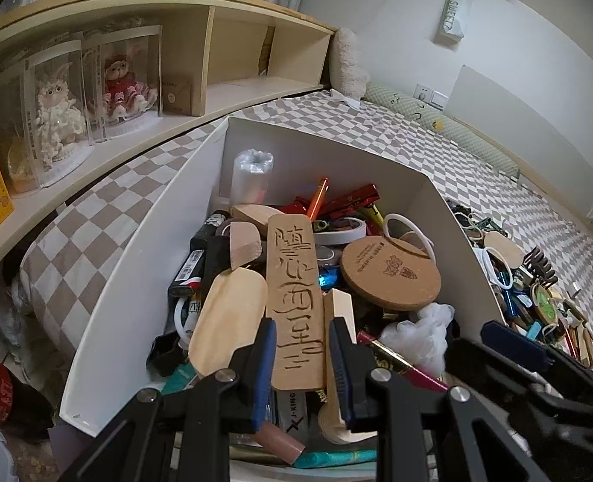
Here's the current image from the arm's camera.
Input: Do you think the point at (237, 131) or the cork coaster at (390, 271) is closer to the camera?
a. the cork coaster at (390, 271)
b. the point at (237, 131)
Output: a. the cork coaster at (390, 271)
Input: Does the carved plank at (292, 291) sit beyond the 30 centimetres mark from the camera?
a. No
b. Yes
Output: a. No
Input: Which one's nearer, the plain wooden strip at (339, 307) or the point at (471, 221)?
a. the plain wooden strip at (339, 307)
b. the point at (471, 221)
Output: a. the plain wooden strip at (339, 307)
